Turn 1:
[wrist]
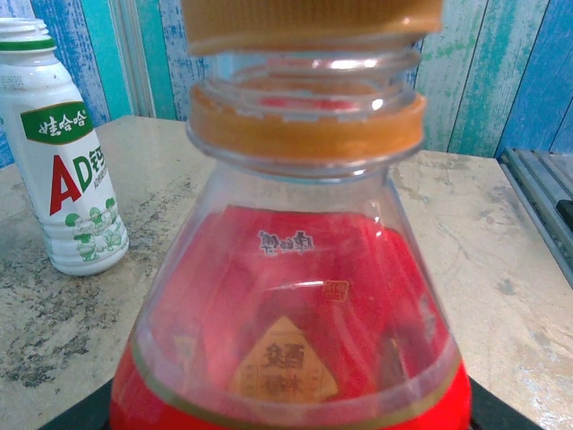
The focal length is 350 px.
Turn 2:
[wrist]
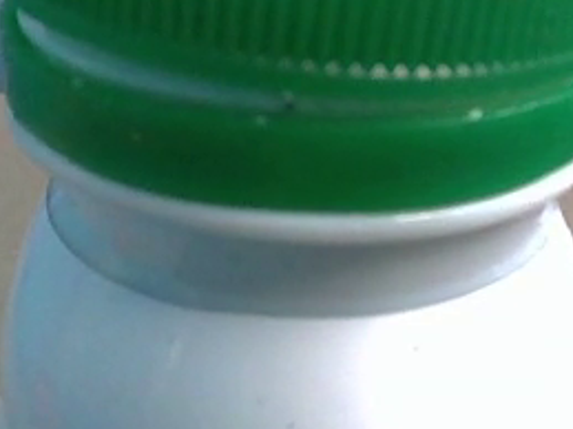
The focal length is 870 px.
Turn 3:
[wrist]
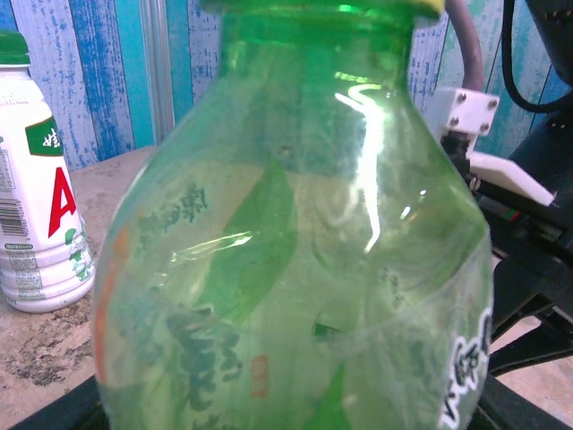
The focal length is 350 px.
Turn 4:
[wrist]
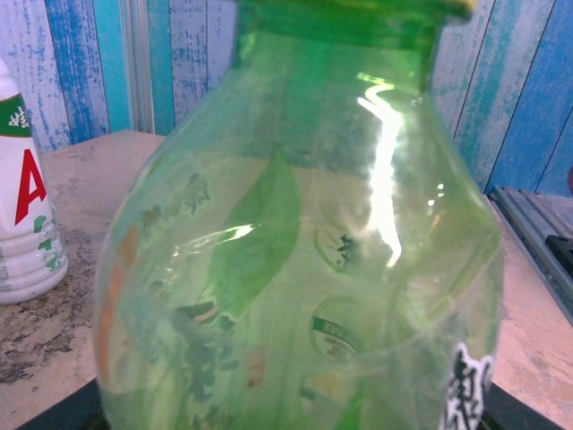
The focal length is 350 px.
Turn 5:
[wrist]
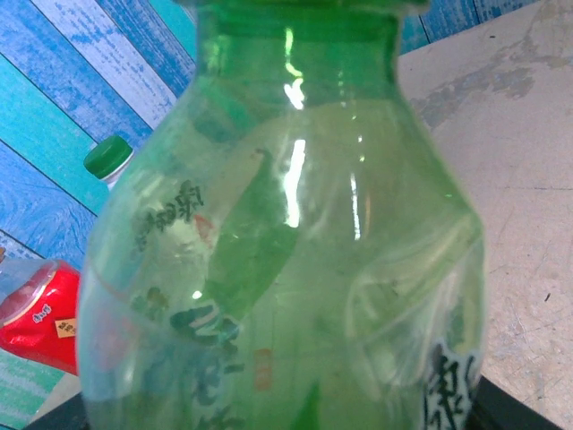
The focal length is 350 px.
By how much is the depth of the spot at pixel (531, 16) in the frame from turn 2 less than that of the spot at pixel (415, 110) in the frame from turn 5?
40.9 centimetres
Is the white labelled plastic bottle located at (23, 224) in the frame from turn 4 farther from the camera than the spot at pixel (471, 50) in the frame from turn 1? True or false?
false
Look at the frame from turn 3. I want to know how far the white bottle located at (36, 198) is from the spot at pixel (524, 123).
around 67.8 centimetres
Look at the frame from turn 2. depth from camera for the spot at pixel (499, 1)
around 4.1 centimetres
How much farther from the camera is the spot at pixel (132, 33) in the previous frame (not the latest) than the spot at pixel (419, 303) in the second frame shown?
63.7 centimetres
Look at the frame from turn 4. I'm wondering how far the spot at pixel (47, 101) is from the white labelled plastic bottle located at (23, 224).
around 42.7 centimetres
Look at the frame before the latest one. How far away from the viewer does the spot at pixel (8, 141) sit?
around 22.0 centimetres
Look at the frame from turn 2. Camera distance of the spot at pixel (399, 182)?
around 4.5 centimetres
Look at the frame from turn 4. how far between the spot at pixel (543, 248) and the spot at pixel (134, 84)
around 77.0 centimetres
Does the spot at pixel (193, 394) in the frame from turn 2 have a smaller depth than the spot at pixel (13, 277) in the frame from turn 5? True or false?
true
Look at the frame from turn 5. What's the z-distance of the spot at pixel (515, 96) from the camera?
around 36.5 centimetres
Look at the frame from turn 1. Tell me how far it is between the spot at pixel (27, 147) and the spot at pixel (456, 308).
around 35.1 centimetres
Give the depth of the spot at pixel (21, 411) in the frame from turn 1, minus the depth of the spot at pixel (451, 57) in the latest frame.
-28.4 centimetres
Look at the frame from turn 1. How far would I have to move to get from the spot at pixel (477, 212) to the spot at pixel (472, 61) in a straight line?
around 28.8 centimetres
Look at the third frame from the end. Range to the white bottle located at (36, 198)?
around 24.2 centimetres
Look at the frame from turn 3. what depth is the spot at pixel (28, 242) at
around 24.8 centimetres
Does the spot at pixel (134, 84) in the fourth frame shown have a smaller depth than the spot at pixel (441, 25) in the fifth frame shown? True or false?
false
